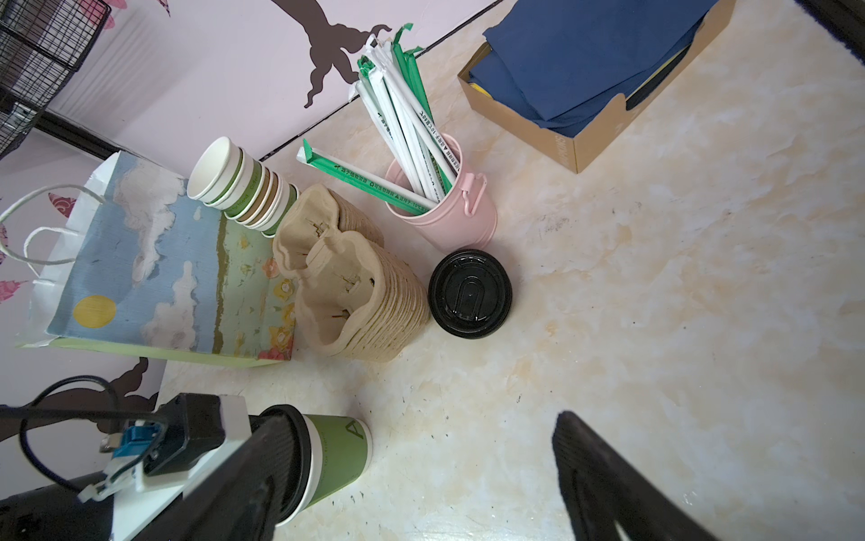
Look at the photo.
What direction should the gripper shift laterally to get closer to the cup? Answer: right
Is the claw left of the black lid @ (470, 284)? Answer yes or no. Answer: Yes.
